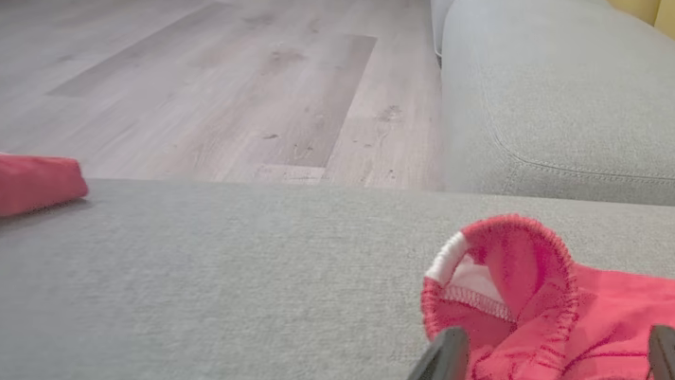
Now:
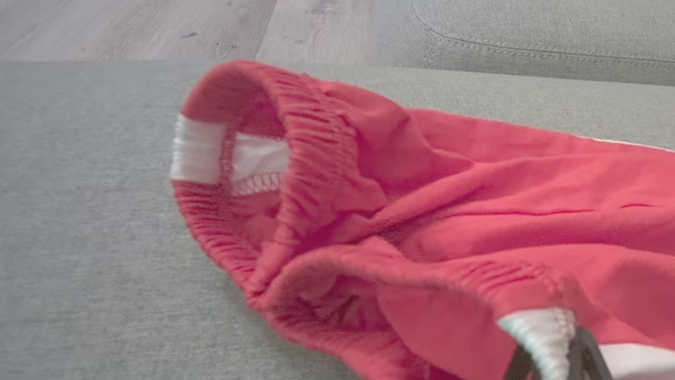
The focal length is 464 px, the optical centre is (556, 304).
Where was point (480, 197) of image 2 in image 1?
[618, 338]
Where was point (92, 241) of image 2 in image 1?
[290, 368]
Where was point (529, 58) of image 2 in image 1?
[600, 180]
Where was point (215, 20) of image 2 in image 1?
[293, 124]
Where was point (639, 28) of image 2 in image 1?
out of view
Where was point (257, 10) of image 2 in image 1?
[330, 117]
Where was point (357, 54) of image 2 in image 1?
[418, 157]
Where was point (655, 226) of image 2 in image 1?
out of view
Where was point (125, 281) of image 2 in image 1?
out of view
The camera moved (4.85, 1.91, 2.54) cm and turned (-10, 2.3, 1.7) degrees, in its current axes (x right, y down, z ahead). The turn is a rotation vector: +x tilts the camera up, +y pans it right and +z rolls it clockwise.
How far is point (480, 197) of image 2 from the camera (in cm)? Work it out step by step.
In image 1: (618, 338)
Lens distortion: small
With the camera's turn undone = (618, 338) rotated by (10, -2.3, -1.7) degrees = (599, 255)
Shift in x = 599 - 480 = 119 px
Pixels from centre = 599 - 556 = 43 px
Depth = (focal length * move right - pixels from centre * move ahead) / shift = (464 * 4.85 - 43 * 2.54) / 119 = (2250.4 - 109.22) / 119 = 2141.18 / 119 = 18.0 cm
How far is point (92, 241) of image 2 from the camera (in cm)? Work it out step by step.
In image 1: (290, 368)
Lens distortion: too large to triangulate
Depth: about 15.2 cm
